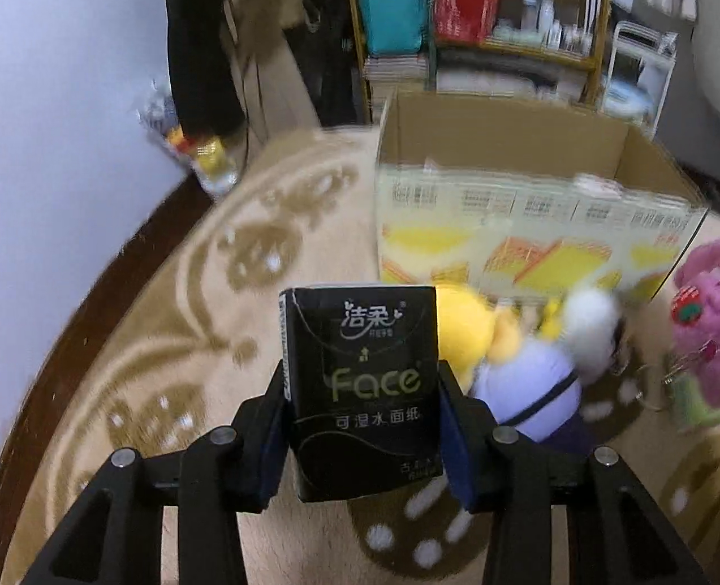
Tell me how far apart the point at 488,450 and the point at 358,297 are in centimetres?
5.4

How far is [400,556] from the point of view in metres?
0.165

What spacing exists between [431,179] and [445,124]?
0.146 m

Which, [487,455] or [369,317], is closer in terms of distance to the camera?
[487,455]

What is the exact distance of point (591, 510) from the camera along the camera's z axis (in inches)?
2.03

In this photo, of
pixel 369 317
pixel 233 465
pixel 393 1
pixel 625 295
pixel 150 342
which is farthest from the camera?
pixel 393 1

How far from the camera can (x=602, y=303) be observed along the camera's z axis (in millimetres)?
196

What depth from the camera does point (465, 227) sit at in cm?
20.2

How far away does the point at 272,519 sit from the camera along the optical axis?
7.21 inches

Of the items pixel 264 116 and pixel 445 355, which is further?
pixel 264 116

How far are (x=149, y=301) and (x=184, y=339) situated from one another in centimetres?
8.2

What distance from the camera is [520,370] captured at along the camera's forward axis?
180 millimetres

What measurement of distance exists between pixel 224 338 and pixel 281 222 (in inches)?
5.47

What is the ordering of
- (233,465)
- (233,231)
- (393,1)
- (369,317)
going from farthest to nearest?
(393,1) > (233,231) > (369,317) > (233,465)

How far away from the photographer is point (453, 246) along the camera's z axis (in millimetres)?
217

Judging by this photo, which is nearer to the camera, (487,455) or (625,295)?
(487,455)

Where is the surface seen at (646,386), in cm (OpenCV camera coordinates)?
(22.1, 7.6, 19.6)

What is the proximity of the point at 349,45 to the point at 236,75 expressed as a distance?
35.7 cm

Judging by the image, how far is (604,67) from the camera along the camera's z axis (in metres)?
0.610

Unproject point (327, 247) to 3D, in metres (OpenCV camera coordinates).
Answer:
(-0.029, -0.040, 0.307)

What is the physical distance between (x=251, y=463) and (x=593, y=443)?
0.739ft

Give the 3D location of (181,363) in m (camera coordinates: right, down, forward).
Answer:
(-0.152, 0.062, 0.267)

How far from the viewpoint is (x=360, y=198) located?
345mm
